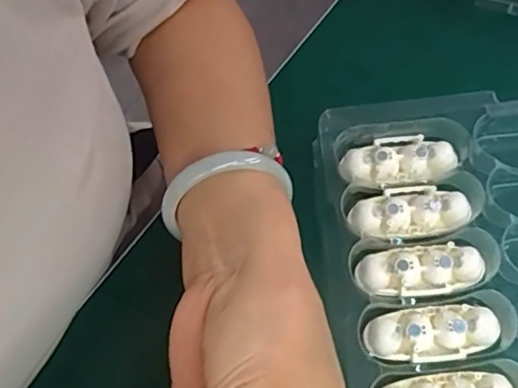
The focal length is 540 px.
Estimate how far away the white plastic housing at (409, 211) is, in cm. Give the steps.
Endpoints: (347, 222), (471, 208)
Real size ≈ 6.6 cm
Size in the image = sqrt((471 - 347)^2 + (222 - 208)^2) = 125 px
Distance from the camera = focal length * real size / size in the image = 540 * 6.6 / 125 = 28.5 cm
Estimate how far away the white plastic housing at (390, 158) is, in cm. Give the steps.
Endpoints: (337, 169), (456, 153)
Real size ≈ 6.6 cm
Size in the image = sqrt((456 - 337)^2 + (169 - 153)^2) = 120 px
Distance from the camera = focal length * real size / size in the image = 540 * 6.6 / 120 = 29.7 cm
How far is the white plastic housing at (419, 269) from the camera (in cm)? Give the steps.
Endpoints: (354, 278), (485, 264)
Real size ≈ 6.6 cm
Size in the image = sqrt((485 - 354)^2 + (278 - 264)^2) = 132 px
Distance from the camera = focal length * real size / size in the image = 540 * 6.6 / 132 = 27.0 cm
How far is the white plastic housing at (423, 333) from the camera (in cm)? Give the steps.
Endpoints: (362, 340), (500, 328)
Real size ≈ 6.6 cm
Size in the image = sqrt((500 - 362)^2 + (340 - 328)^2) = 139 px
Distance from the camera = focal length * real size / size in the image = 540 * 6.6 / 139 = 25.6 cm
